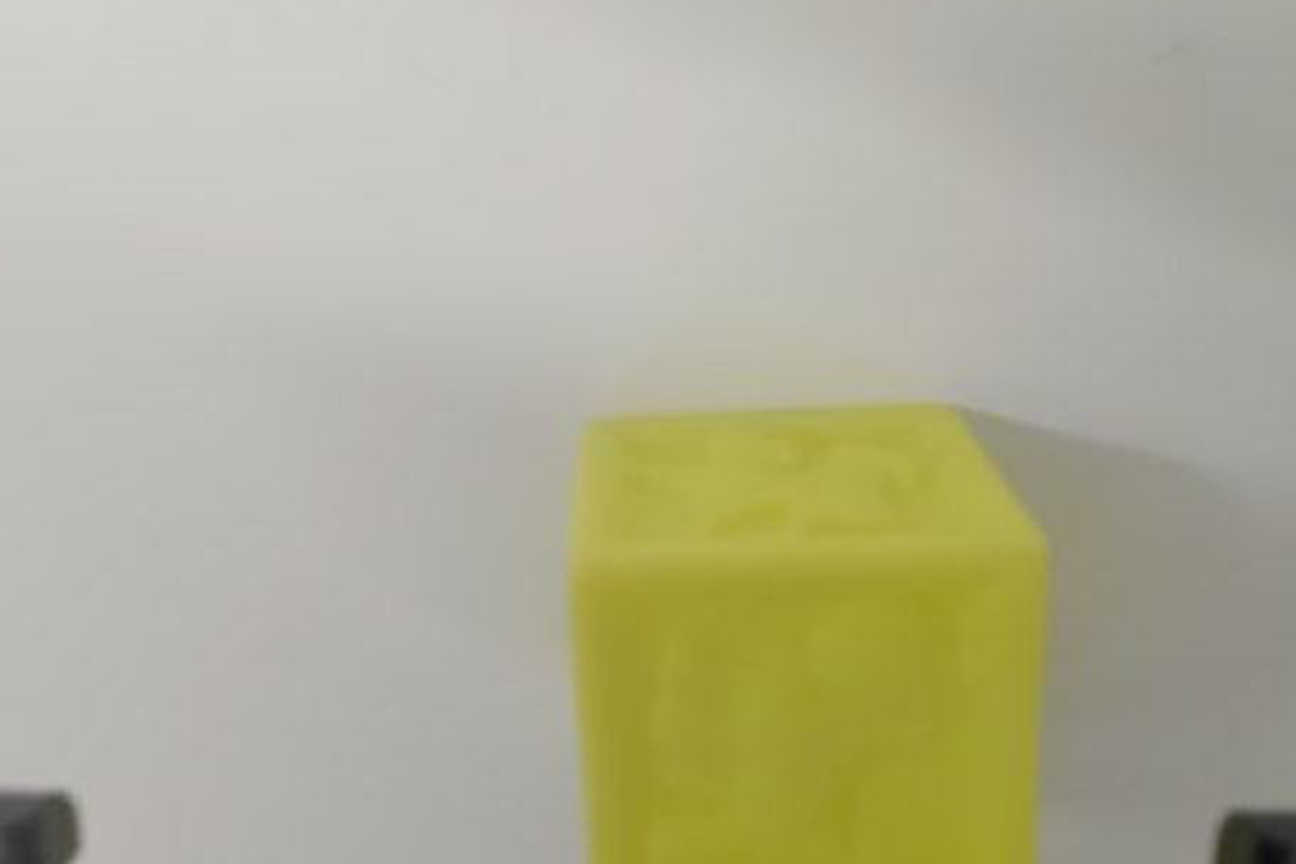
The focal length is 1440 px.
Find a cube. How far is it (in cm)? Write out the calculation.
Position in the image: (811, 586)
Endpoints: (578, 693), (1041, 676)
Span in the image = √((1041 - 578)² + (693 - 676)²) = 463 px
Physical span ≈ 5.6 cm
Distance from the camera = focal length · physical span / span in the image = 1440 · 5.6 / 463 = 17.4 cm
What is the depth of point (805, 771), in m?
0.174
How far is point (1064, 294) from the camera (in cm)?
20.3
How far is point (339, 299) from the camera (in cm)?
20.5
